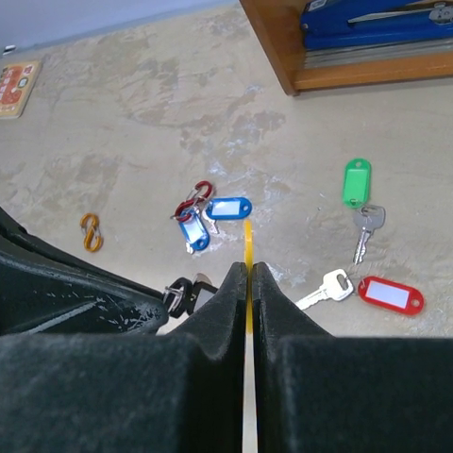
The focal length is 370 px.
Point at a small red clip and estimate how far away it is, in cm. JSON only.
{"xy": [194, 196], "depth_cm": 39.3}
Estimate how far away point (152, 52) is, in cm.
50.4
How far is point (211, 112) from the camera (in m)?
0.42
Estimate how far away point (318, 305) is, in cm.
30.8
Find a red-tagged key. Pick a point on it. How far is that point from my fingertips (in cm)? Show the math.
Where the fingertips would meet: pixel (249, 270), depth: about 15.0 cm
Red-tagged key: pixel (392, 293), depth: about 28.3 cm
Ahead = object depth - fingertip depth = 28.3 - 15.0 = 13.3 cm
Right of the fingertips: about 10.8 cm
Down from the fingertips: about 3.2 cm
Straight-line distance = sqrt(ahead^2 + right^2 + down^2) = sqrt(13.3^2 + 10.8^2 + 3.2^2) = 17.4 cm
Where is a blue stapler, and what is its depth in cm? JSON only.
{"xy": [383, 19], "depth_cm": 34.6}
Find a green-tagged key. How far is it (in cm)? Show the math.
Position in the image: (356, 182)
Edge pixels: (344, 182), (370, 185)
Span in the image = sqrt((370 - 344)^2 + (185 - 182)^2) = 26 px
Real span: about 2.3 cm
Distance = focal length * real span / span in the image = 370 * 2.3 / 26 = 32.7 cm
